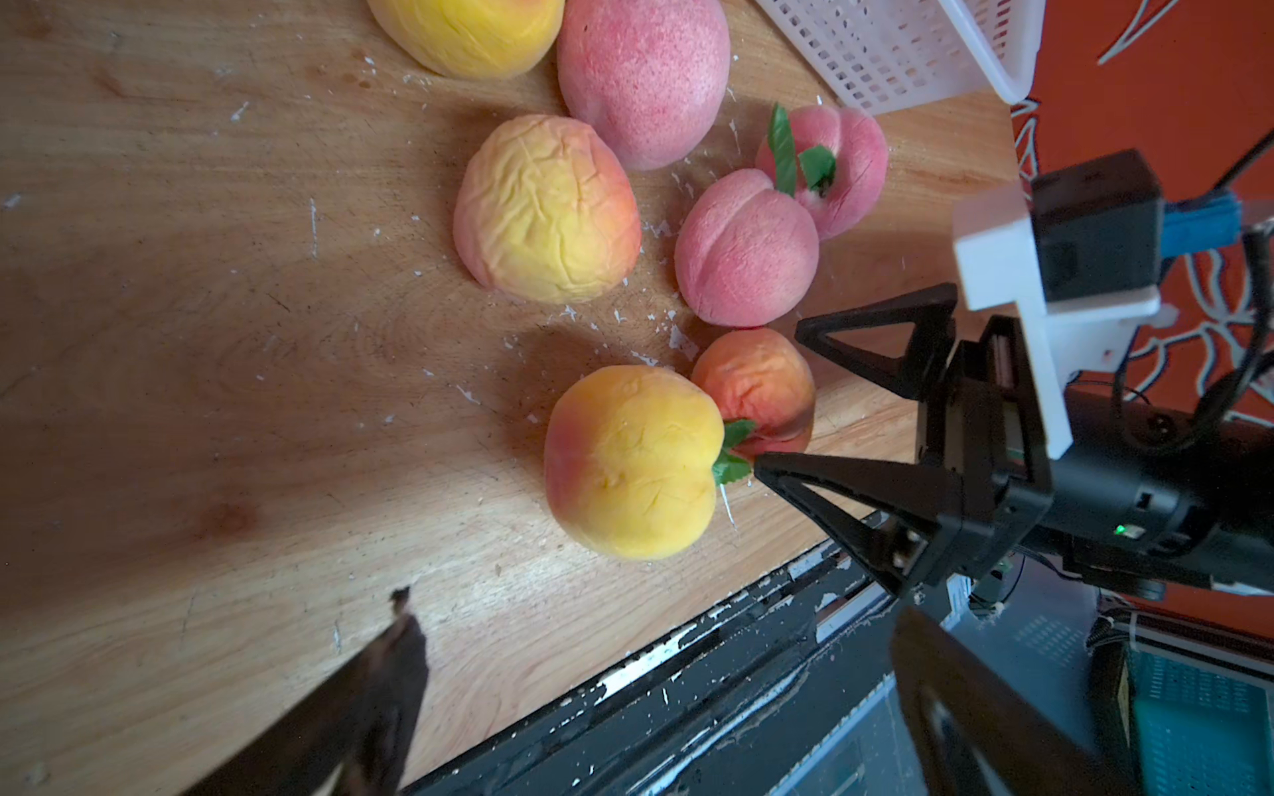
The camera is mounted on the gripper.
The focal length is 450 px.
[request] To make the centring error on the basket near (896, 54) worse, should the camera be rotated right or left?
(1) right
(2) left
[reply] 2
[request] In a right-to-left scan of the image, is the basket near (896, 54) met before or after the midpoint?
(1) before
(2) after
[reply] 1
